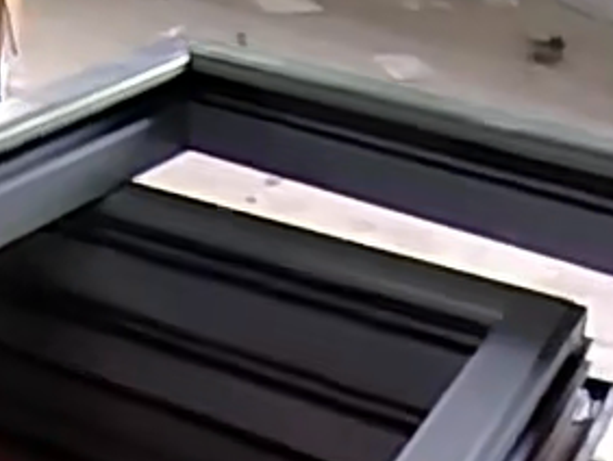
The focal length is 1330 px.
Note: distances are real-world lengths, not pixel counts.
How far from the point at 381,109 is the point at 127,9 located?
1.69 m

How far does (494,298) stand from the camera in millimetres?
777

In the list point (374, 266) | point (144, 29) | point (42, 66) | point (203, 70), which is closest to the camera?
point (374, 266)

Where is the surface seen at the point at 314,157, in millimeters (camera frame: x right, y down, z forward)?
(5, -49, 889)

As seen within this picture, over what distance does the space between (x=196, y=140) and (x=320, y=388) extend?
0.19 meters

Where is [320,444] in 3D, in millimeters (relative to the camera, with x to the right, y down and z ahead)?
(9, 142, 890)

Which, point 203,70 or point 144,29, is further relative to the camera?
point 144,29

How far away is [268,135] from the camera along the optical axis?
899 millimetres

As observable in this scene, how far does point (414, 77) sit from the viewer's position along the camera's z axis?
7.589 ft

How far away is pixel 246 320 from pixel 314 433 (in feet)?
0.29

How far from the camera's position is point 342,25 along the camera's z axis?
247.7cm

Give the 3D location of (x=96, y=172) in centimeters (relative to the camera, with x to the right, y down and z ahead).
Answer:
(-13.6, -3.7, 85.8)

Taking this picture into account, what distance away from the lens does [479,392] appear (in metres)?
0.67

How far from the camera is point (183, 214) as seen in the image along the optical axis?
856 millimetres

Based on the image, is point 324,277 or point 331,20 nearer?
point 324,277

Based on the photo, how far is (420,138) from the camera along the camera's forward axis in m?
0.84

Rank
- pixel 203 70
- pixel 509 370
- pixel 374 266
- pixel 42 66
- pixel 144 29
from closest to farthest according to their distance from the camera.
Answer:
pixel 509 370, pixel 374 266, pixel 203 70, pixel 42 66, pixel 144 29

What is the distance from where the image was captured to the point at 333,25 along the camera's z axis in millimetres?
2459

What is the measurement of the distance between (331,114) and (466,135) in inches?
3.87

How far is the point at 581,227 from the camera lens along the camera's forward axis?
80.0 centimetres

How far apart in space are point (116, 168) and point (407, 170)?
19.0 centimetres

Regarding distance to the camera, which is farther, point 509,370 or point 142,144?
point 142,144

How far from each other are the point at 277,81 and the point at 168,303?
0.17 m
